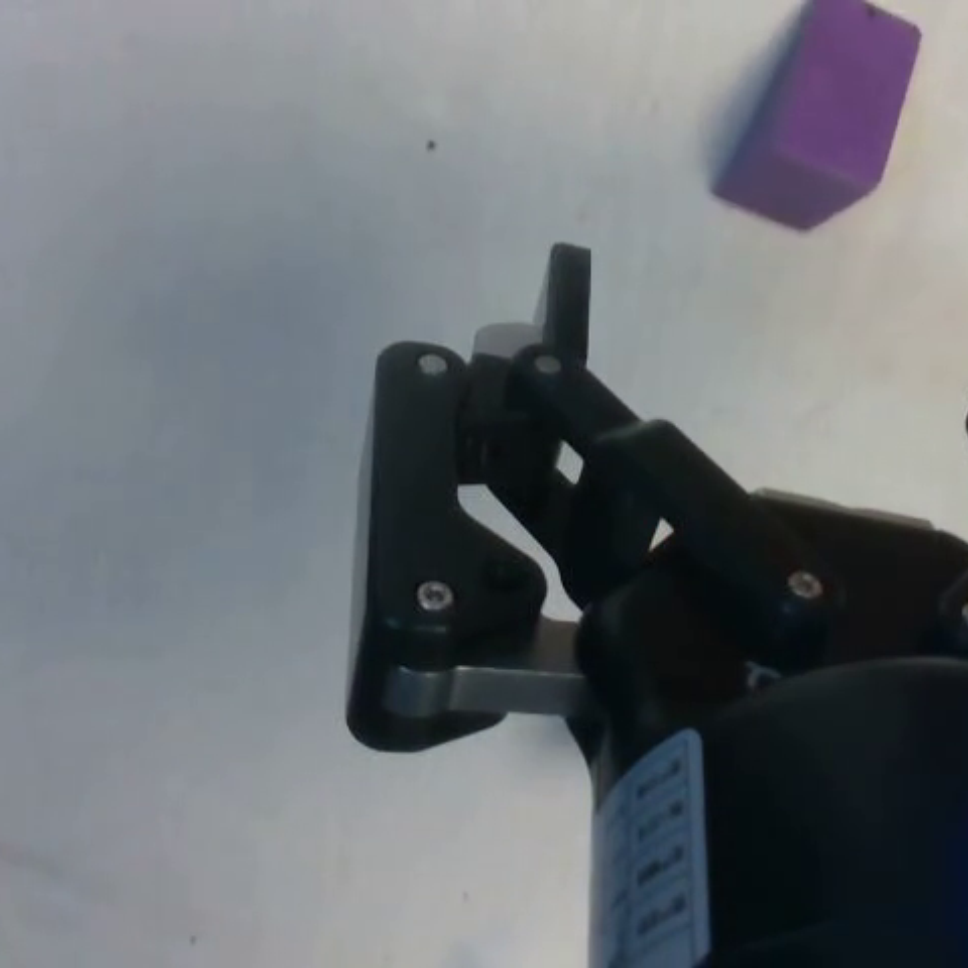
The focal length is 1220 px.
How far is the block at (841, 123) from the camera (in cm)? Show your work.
True size: about 3.2 cm
Edges: (771, 87), (889, 148)
Size in pixels = sqrt((889 - 771)^2 + (148 - 87)^2) = 133 px
Distance = focal length * true size / size in pixels = 1220 * 3.2 / 133 = 29.4 cm
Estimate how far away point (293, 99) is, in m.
0.30
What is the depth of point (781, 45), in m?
0.29
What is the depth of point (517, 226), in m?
0.32
